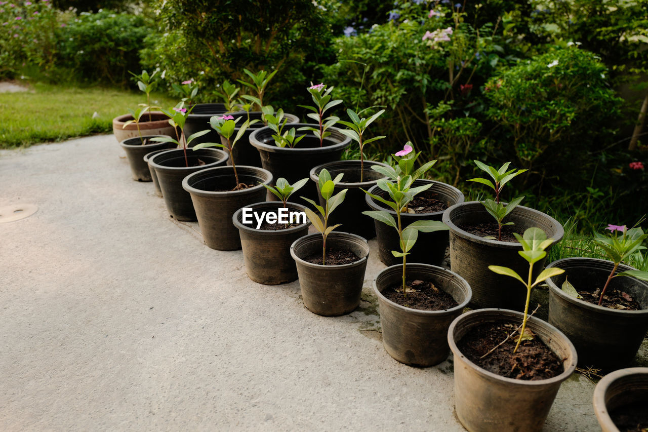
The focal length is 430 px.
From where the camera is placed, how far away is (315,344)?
1.75 metres

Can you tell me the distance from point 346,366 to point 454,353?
46 cm

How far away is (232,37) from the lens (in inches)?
147

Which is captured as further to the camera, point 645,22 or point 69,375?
point 645,22

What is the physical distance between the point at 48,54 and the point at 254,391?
809cm

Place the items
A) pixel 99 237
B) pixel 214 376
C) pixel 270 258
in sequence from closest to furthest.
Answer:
pixel 214 376 → pixel 270 258 → pixel 99 237

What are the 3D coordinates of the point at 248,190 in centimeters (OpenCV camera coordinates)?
(-42, -14, 238)

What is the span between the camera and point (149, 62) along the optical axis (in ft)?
19.2

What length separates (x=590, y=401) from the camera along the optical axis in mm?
1466

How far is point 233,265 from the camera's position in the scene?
7.72 feet

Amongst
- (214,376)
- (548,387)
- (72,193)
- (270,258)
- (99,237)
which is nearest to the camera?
(548,387)

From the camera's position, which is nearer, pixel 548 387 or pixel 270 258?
pixel 548 387

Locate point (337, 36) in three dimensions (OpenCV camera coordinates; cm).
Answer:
(16, -206, 491)

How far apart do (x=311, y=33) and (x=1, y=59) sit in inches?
260

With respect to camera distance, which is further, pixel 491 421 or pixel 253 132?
pixel 253 132

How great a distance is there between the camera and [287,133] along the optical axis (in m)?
2.70

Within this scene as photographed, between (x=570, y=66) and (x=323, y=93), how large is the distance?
2026 mm

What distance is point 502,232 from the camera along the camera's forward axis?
1988 mm

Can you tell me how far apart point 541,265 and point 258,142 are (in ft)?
5.83

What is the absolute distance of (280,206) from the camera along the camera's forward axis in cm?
233

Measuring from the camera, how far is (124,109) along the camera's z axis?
5660mm

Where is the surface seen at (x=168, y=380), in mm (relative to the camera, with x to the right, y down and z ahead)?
(-574, 609, 1582)

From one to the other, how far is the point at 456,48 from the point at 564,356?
275cm
